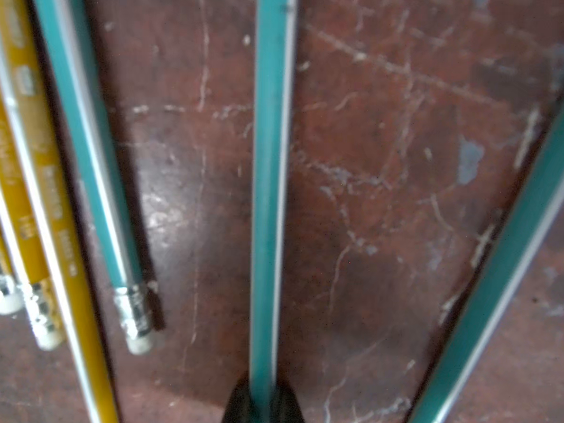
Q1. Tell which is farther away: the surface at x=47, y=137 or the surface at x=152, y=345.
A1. The surface at x=152, y=345

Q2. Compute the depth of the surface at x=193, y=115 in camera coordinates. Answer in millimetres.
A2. Approximately 65 millimetres

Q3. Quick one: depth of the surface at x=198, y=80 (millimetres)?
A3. Approximately 63 millimetres

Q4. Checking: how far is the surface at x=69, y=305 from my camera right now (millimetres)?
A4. Approximately 75 millimetres

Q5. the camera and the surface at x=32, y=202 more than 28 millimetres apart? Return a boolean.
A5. True

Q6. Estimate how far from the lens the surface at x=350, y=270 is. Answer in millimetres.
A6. Approximately 79 millimetres

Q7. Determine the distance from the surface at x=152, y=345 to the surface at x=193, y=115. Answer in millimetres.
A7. Approximately 60 millimetres

